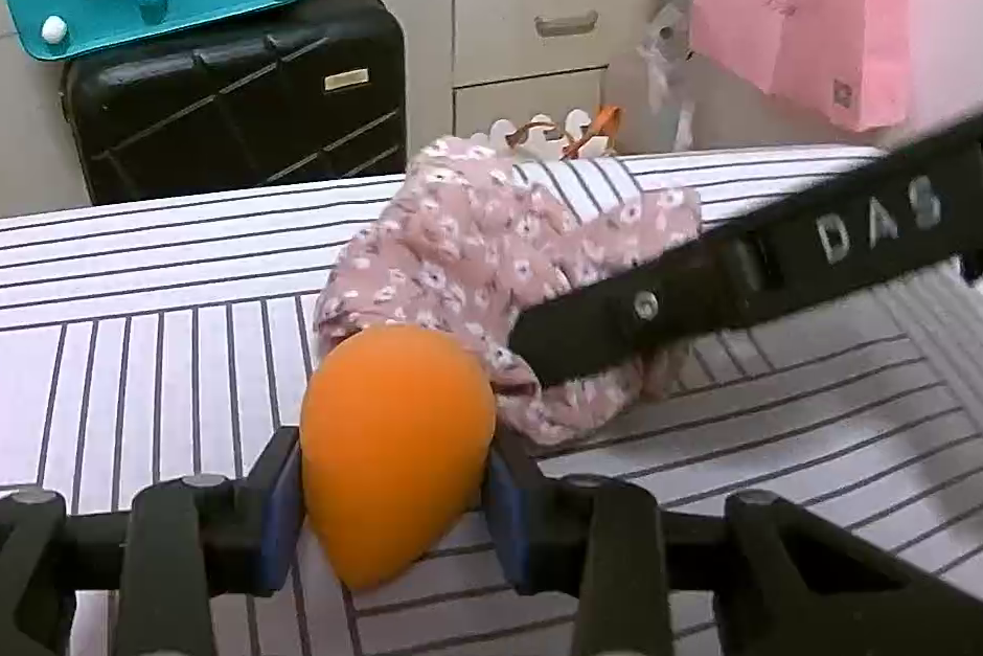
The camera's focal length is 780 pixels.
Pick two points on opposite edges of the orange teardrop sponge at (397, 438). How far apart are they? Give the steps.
Actual size ≈ 4.8 cm
Edges: (397, 325), (397, 575)
Size in pixels = 575 - 325 = 250 px
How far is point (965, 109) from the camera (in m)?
0.60
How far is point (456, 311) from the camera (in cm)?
17.7
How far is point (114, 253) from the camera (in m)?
0.25
